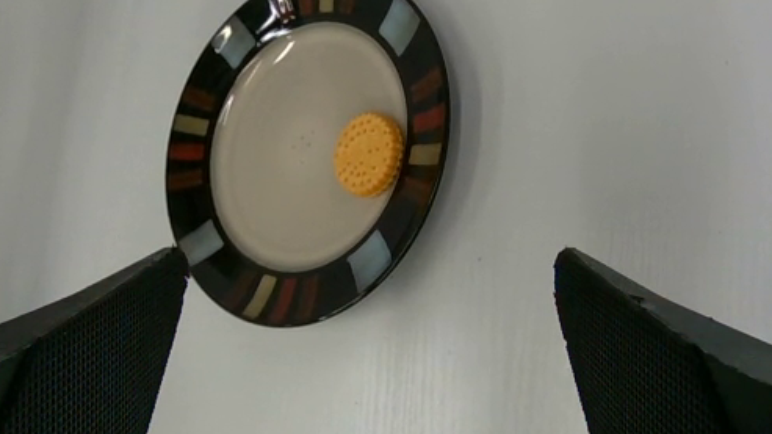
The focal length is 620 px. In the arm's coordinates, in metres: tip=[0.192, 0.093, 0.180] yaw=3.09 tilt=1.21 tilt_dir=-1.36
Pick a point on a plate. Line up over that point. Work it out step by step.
Plate: at (329, 44)
Spot straight below the gripper: (572, 292)
Error right in the picture ≈ -0.138 m
Error up in the picture ≈ 0.158 m
Picture right, in the arm's axes = (cos(yaw), sin(yaw)) = (cos(3.09), sin(3.09)) = (-0.999, 0.052)
Picture up, in the arm's axes = (-sin(yaw), cos(yaw)) = (-0.052, -0.999)
Move = error right * picture right + error up * picture up = -0.138 * (-0.999, 0.052) + 0.158 * (-0.052, -0.999) = (0.130, -0.165) m
Goal = tip + move = (0.192, 0.093) + (0.130, -0.165) = (0.322, -0.072) m
Distance to move = sqrt(0.130^2 + (-0.165)^2) = 0.210 m
Lined up before moving (within 0.02 m)? 0.210 >= 0.02, so no
